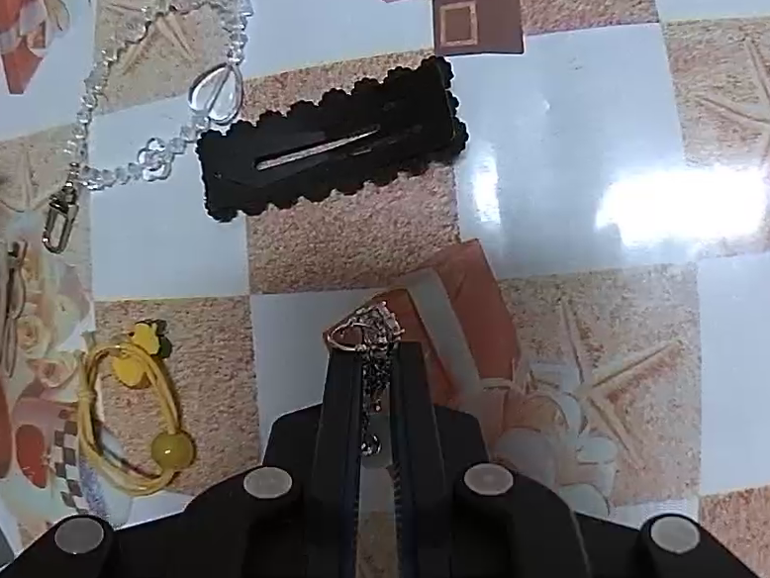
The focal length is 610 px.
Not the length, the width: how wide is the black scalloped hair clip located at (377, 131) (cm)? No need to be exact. Around 3 centimetres
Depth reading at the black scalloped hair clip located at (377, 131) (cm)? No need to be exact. Around 16 centimetres
